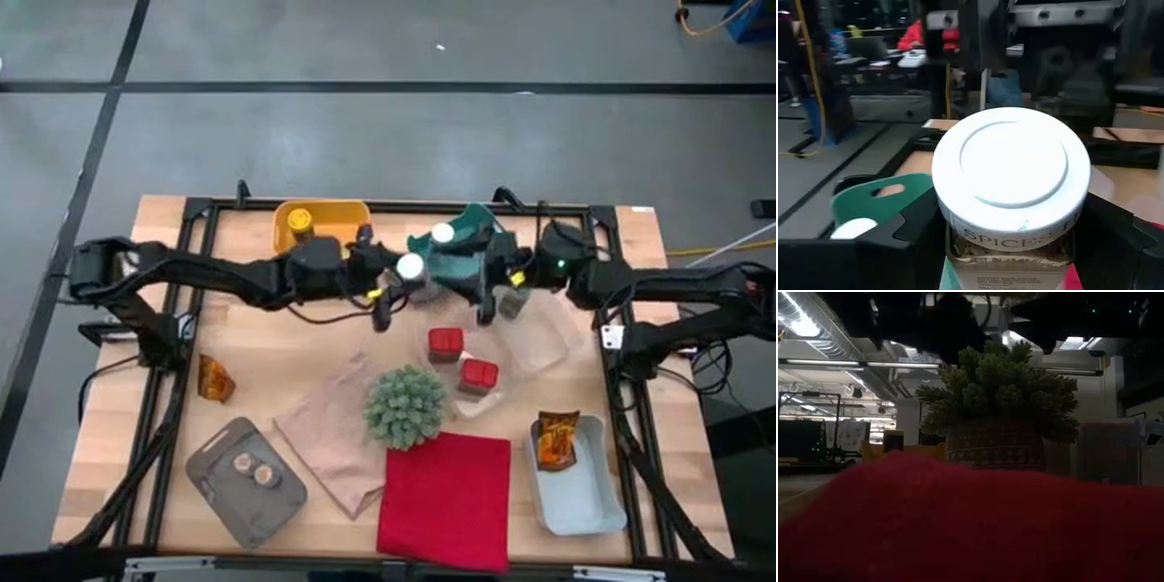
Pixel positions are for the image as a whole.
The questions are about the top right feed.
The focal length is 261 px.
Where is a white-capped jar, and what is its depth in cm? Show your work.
Position in the image: (1011, 189)
Edges: (938, 198), (1084, 198)
Apparent size = 1084 - 938 = 146 px
Actual size ≈ 3.8 cm
Depth = focal length * actual size / apparent size = 261 * 3.8 / 146 = 6.8 cm
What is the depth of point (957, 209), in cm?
6.6
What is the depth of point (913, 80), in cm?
223.1
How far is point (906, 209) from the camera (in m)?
0.077
